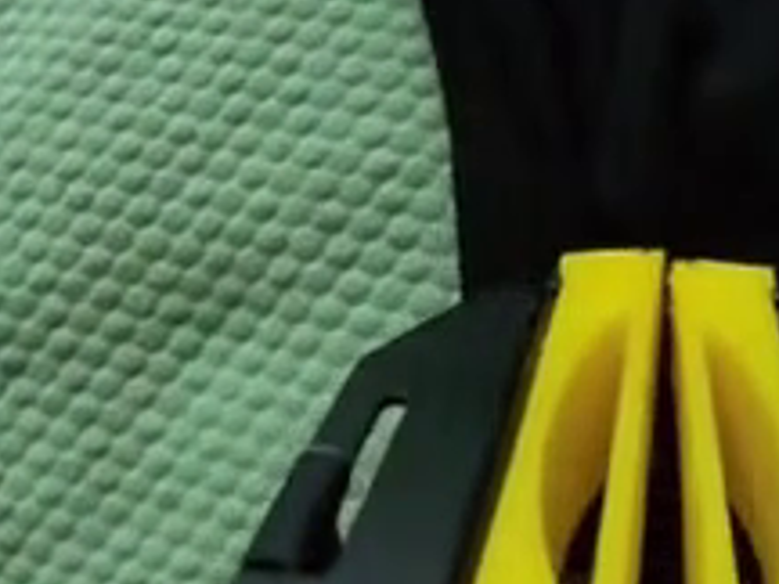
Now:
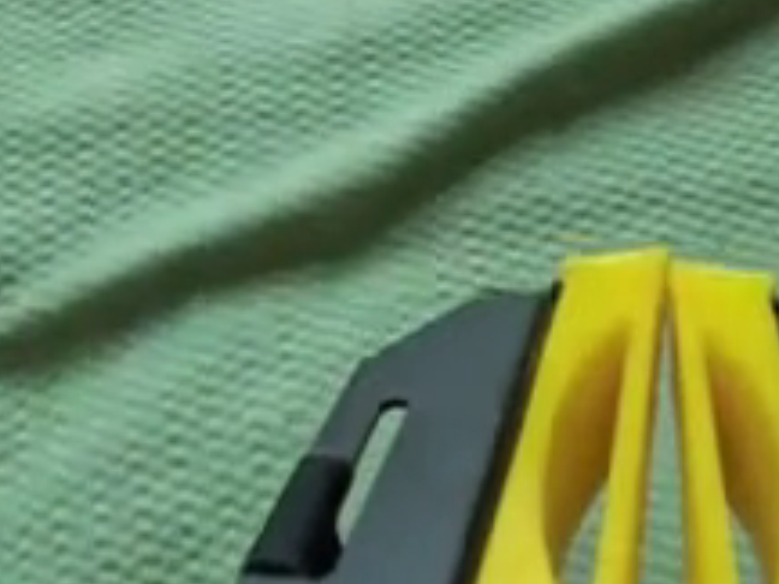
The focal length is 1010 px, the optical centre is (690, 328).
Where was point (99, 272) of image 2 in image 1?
out of view
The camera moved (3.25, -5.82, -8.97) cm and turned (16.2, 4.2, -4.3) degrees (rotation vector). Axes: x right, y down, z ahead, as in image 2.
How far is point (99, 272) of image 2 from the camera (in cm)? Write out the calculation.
In image 1: out of view, so can't triangulate
Depth by eye: about 31.7 cm
